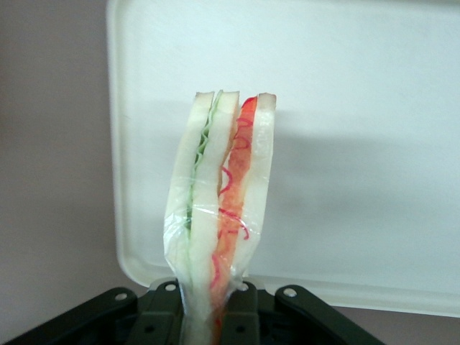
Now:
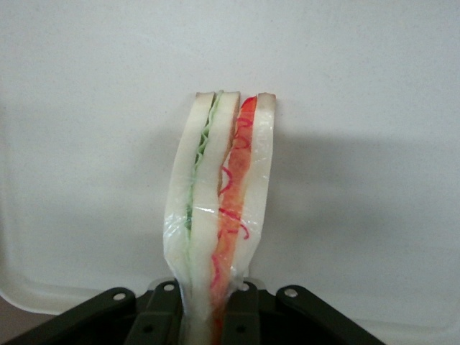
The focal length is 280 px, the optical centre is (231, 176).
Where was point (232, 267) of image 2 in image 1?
moved
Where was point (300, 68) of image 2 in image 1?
[385, 91]
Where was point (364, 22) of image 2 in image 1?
[437, 55]
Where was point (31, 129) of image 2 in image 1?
[167, 142]
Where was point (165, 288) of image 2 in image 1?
on the gripper
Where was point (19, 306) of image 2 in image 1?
[143, 284]
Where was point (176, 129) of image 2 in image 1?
[283, 140]
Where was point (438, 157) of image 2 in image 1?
out of view
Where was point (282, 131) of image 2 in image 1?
[367, 140]
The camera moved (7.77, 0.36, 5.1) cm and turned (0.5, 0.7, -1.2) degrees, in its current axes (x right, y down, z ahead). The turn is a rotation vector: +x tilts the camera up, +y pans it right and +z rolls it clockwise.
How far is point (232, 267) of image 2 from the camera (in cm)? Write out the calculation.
Same point in image 1: it moved, so can't triangulate
Depth ≈ 11.4 cm
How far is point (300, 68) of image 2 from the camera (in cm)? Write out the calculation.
Same point in image 1: (385, 91)
Lens distortion: small
Without the rotation = (385, 91) rotated by (-0.5, -0.7, 1.2) degrees = (382, 97)
Disparity in x = 382 - 300 = 82 px
Pixels from centre = 382 - 231 = 151 px
Depth = (focal length · move right - pixels from centre · move ahead) / disparity = (280 · 7.77 - 151 · 5.1) / 82 = (2175.6 - 770.1) / 82 = 1405.5 / 82 = 17.1 cm
